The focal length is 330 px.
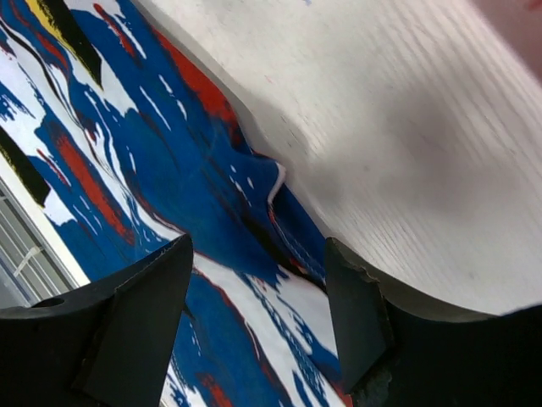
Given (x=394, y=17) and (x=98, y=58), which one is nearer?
(x=394, y=17)

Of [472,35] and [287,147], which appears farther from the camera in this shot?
[287,147]

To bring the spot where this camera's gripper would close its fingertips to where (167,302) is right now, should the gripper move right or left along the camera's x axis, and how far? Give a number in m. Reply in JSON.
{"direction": "left", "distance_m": 0.030}

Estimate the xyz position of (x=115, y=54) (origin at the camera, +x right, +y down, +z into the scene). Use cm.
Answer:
(-9.3, -9.1, 19.5)

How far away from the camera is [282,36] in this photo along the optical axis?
18.5 centimetres

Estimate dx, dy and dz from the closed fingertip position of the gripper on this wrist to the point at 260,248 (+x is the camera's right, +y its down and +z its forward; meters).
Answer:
(0.000, 0.005, 0.030)

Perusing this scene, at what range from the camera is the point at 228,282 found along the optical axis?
0.22 metres

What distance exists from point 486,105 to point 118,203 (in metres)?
0.25

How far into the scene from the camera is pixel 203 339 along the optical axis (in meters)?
0.26

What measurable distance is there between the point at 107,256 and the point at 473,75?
0.30m

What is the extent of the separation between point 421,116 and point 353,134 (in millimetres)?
35

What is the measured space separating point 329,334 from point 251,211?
8.6 cm

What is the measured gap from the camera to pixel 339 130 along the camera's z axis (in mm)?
187

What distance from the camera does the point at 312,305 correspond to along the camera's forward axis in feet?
0.62

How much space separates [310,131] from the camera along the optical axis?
7.67 inches

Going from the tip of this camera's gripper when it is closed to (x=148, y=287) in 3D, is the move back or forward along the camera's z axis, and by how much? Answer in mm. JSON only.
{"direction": "back", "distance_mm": 51}

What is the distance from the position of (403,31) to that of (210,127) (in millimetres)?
108

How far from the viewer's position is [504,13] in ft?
0.47

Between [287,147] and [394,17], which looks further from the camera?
[287,147]

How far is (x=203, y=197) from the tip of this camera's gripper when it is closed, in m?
0.04

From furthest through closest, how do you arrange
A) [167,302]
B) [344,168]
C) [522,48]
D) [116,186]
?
[116,186] > [344,168] > [522,48] > [167,302]

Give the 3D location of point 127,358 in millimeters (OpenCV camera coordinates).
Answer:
(-37, 39, 85)

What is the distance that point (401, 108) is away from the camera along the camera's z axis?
17.0 centimetres

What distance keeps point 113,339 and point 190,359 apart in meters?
0.22

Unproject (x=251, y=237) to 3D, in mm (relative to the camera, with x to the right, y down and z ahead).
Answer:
(-11, 16, 178)

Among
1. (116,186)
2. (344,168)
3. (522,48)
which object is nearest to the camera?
(522,48)

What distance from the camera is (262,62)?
7.63 inches
